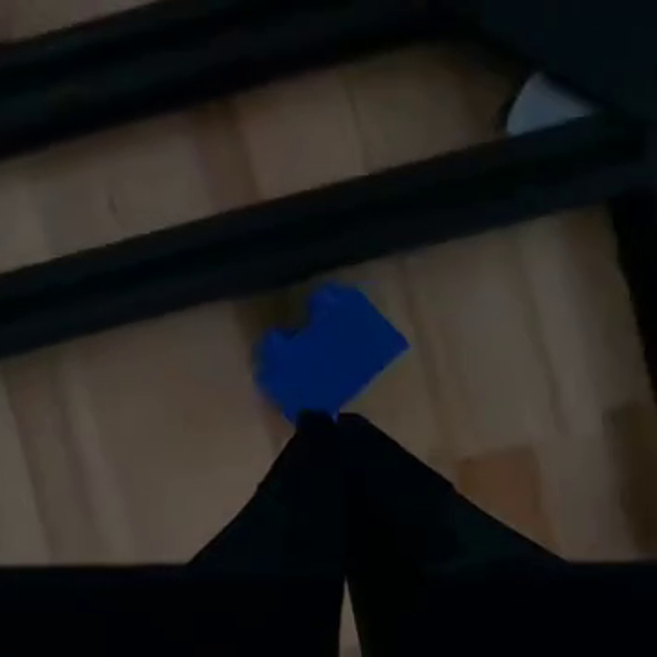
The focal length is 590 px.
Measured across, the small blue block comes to 2.0 centimeters.
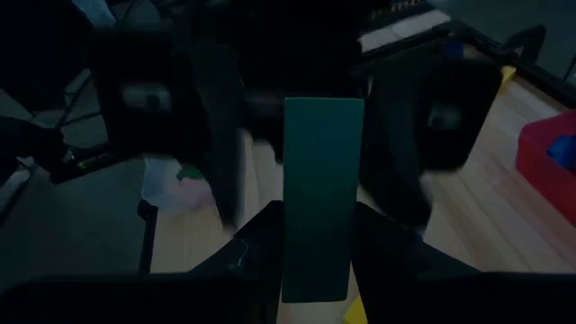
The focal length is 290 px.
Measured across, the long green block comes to 2.3 centimeters.
